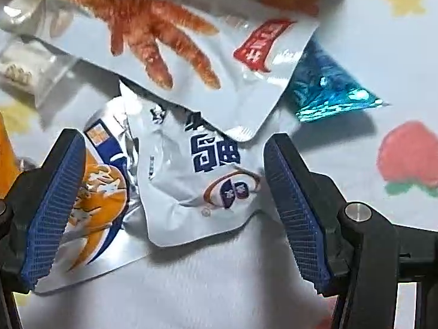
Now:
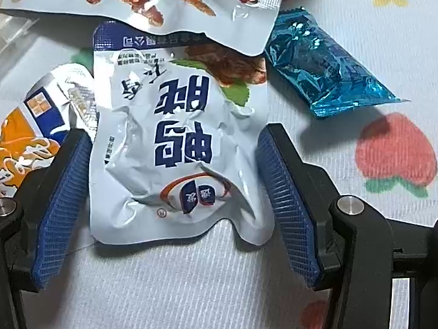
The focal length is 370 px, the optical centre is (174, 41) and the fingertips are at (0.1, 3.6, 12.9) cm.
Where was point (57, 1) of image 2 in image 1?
[87, 44]
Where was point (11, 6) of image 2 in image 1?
[50, 41]
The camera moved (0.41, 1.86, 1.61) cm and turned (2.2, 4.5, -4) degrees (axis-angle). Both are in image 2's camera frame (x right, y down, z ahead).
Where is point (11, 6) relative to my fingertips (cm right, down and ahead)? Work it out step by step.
Same point in image 1: (50, 41)
Lens distortion: significant, but it mostly cancels in the depth
Corrected for the turn = (50, 41) rotated by (-2.2, -4.5, 4) degrees = (17, 45)
Disparity in y = 45 − 6 = 39 px
Pixels from centre = 45 − 41 = 4 px
Depth = (focal length × move down − pixels from centre × move ahead) ÷ disparity = (370 × 1.86 − 4 × 1.61) ÷ 39 = (688.2 − 6.44) ÷ 39 = 681.76 ÷ 39 = 17.5 cm
Right of the camera ≈ -8.3 cm
Down from the camera ≈ -1.8 cm
From the fingertips = (right, down, depth) − fingertips = (-8.3, -1.8, 17.5) − (0.1, 3.6, 12.9) = (-8.4, -5.4, 4.6) cm
If I closed now, would that point be between the fingertips? no
